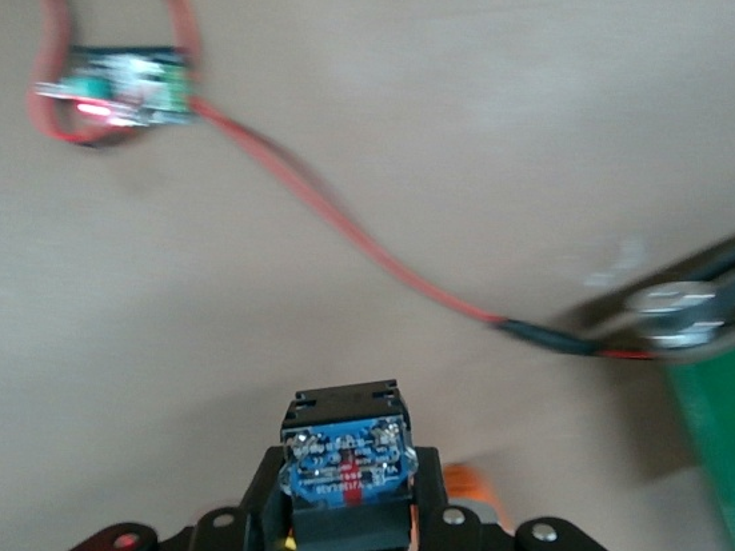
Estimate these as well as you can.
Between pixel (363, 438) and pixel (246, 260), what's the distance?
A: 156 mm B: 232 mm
A
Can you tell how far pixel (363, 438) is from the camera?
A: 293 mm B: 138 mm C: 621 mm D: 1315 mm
B
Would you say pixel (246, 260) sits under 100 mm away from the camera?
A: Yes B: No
B
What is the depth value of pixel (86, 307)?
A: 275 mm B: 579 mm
A
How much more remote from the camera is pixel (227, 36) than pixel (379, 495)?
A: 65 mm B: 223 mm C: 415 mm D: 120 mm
D
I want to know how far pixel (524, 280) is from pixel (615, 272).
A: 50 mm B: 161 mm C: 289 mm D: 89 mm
A
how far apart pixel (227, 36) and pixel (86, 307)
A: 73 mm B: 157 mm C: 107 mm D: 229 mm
B
